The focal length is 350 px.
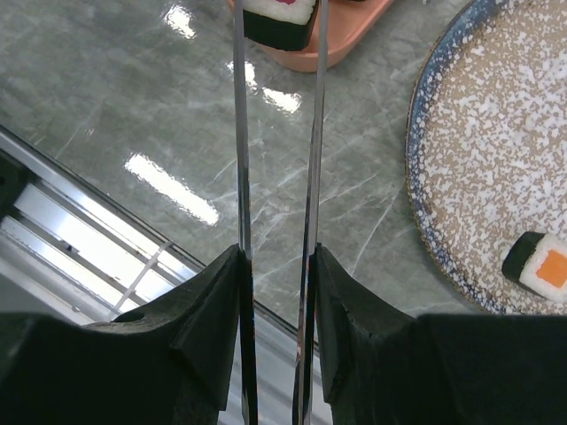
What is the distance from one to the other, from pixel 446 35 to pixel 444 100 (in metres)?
0.042

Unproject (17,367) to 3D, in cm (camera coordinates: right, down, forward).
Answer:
(-2.6, 1.5, 3.3)

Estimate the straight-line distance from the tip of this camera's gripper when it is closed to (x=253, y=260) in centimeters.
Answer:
12.1

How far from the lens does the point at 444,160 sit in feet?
0.828

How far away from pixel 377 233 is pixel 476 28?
159mm

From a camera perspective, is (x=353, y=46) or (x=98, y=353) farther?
(x=353, y=46)

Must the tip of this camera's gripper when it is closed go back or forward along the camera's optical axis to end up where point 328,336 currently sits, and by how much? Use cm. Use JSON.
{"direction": "back", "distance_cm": 5.8}

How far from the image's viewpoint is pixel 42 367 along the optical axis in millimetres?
36

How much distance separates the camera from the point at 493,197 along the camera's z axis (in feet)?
0.841

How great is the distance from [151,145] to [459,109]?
22.6 cm

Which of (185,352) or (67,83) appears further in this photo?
(67,83)

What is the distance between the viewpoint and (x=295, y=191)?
0.262 m

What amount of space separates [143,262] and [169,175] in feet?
0.227

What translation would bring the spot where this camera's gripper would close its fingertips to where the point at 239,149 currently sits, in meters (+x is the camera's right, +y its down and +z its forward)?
(-0.032, -0.064, 0.107)

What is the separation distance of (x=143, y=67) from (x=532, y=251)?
30.6cm

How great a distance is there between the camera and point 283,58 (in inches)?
9.01

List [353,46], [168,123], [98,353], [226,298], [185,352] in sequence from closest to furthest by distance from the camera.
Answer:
[98,353], [185,352], [226,298], [353,46], [168,123]

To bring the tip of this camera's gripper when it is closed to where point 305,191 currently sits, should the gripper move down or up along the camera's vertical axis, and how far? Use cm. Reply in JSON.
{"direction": "up", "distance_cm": 3.3}

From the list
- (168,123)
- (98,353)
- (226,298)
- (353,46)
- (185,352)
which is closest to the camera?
(98,353)

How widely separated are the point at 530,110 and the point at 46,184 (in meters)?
0.361

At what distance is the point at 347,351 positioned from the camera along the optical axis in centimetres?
6.0

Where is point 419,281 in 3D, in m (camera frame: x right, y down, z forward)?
(0.101, 0.055, 0.271)

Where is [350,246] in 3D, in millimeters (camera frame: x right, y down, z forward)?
(46, 28, 267)

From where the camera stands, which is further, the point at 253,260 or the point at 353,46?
the point at 253,260

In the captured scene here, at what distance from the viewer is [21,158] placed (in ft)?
0.837

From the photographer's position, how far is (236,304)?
5.08 inches

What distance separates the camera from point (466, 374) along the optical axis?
0.099ft
